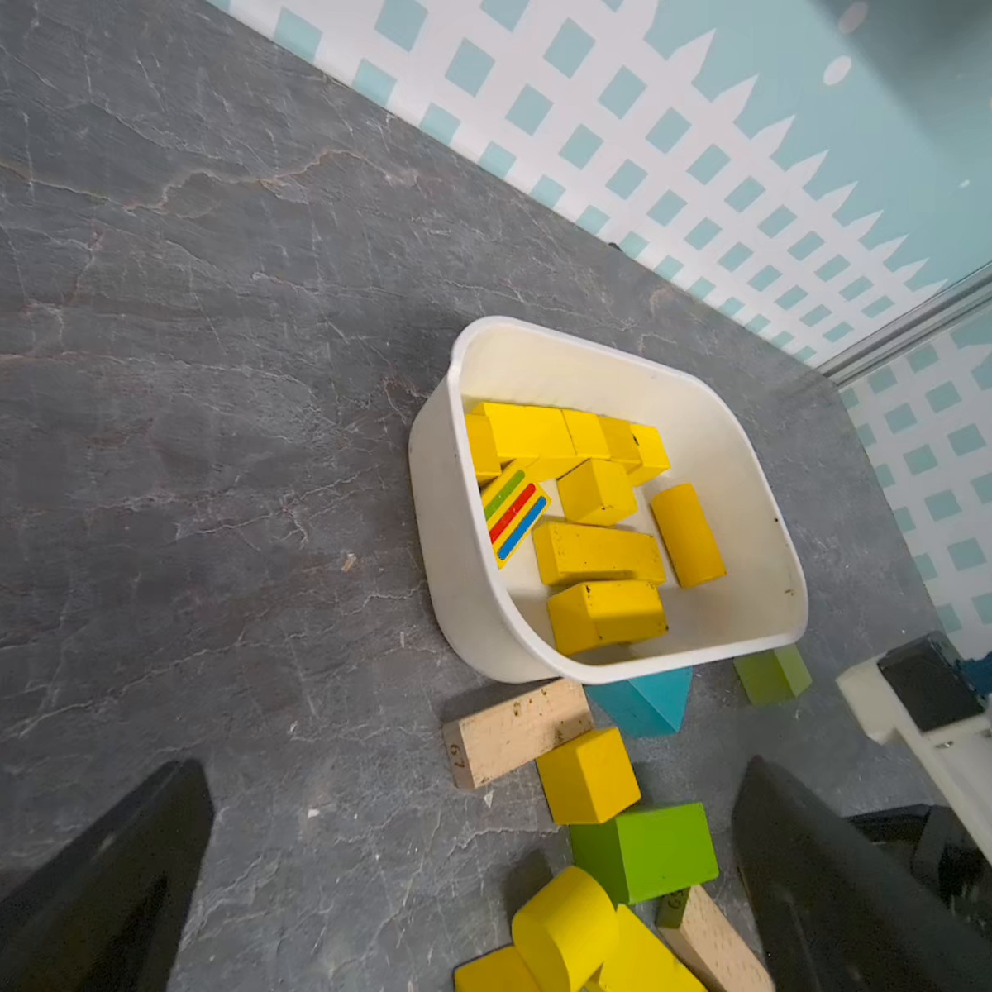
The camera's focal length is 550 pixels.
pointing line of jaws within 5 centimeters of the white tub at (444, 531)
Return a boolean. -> True
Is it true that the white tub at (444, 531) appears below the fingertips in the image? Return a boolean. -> False
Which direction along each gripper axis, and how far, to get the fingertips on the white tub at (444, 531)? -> Left 0.9 centimeters / down 3.7 centimeters / forward 14.0 centimeters
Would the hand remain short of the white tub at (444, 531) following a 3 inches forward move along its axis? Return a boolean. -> True
